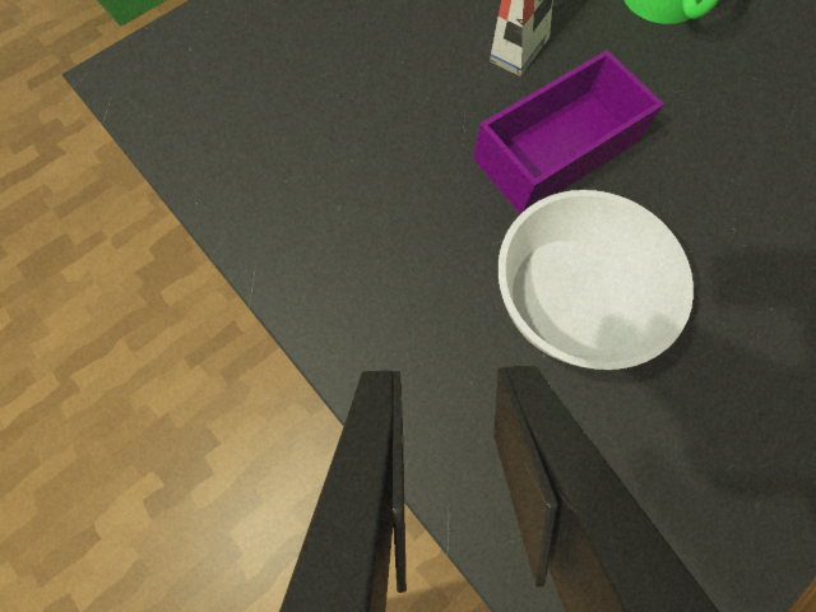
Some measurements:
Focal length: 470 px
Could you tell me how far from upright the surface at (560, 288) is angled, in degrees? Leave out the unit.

90

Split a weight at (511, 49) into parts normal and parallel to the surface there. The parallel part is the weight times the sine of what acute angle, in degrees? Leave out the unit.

90

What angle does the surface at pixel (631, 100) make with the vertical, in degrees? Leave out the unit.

0

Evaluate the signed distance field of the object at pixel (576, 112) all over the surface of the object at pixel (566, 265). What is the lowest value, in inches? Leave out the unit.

0.6

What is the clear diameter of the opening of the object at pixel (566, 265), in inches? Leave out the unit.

4.3

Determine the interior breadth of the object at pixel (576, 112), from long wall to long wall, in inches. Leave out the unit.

2.1

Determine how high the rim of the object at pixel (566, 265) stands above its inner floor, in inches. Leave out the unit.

1.5

